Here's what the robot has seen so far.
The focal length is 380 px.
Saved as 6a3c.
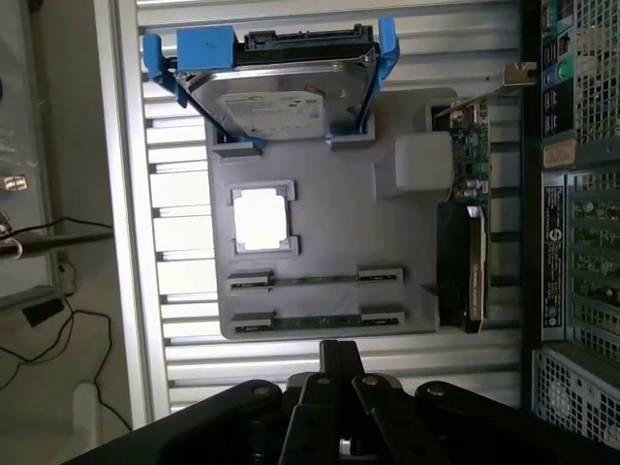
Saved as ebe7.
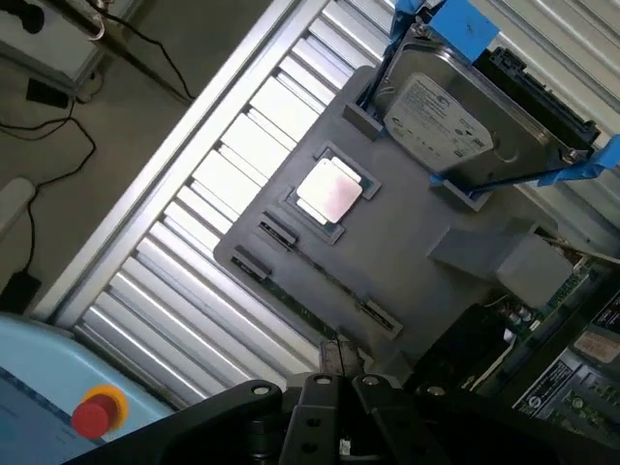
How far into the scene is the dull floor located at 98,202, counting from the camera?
120.7cm
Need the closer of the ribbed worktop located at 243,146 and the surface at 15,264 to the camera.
the ribbed worktop located at 243,146
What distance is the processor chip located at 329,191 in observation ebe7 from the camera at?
30.6cm
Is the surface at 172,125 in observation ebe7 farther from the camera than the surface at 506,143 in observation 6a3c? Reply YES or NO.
YES
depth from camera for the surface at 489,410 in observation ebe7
9.0cm
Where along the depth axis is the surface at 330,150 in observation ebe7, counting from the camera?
30.8cm
